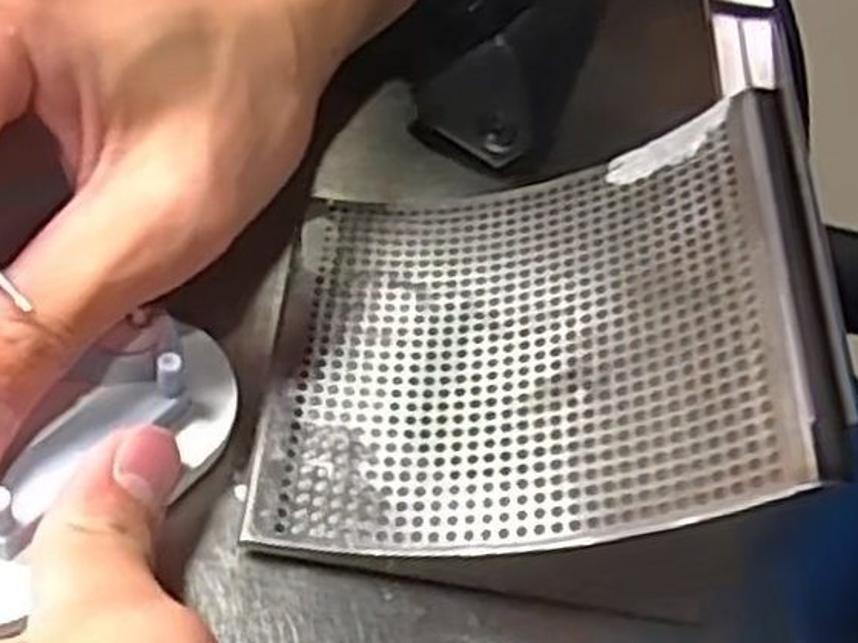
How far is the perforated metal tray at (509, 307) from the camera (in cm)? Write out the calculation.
Opposite edges: (245, 495), (843, 342)
Physical size ≈ 13.0 cm
Size in pixels = √((843 - 245)² + (495 - 342)²) = 617 px
Focal length ≈ 1090 px
Depth = focal length × physical size / size in pixels = 1090 × 13.0 / 617 = 23.0 cm
